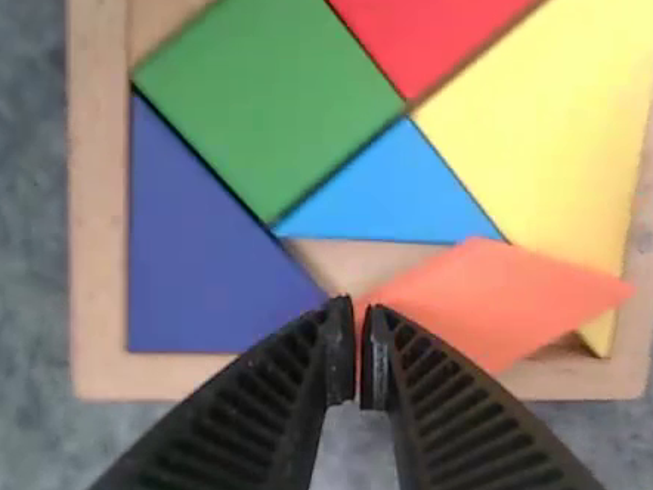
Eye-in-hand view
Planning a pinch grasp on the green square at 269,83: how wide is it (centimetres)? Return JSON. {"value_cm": 3}
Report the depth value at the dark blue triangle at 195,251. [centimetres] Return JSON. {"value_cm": 13}
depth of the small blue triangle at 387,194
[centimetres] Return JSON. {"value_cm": 13}
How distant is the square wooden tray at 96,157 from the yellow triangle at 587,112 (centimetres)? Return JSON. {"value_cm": 9}
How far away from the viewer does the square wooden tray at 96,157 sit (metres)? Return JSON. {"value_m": 0.12}
